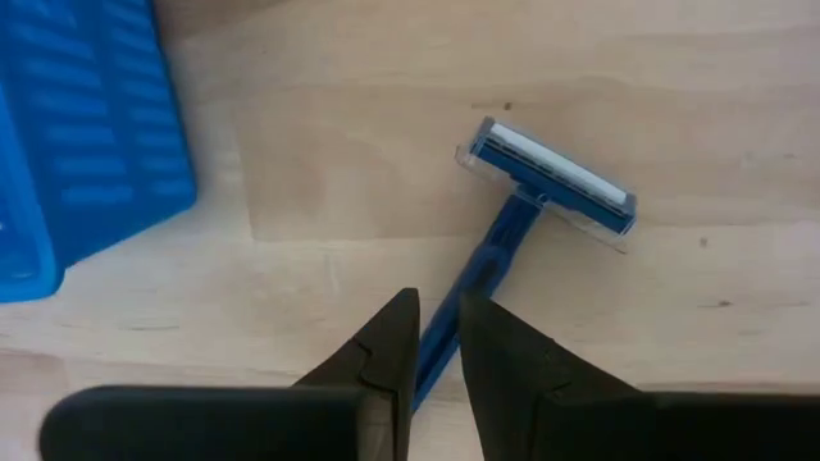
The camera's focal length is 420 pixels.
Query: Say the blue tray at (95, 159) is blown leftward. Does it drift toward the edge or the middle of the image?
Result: the edge
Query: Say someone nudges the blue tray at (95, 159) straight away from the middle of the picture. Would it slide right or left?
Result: left
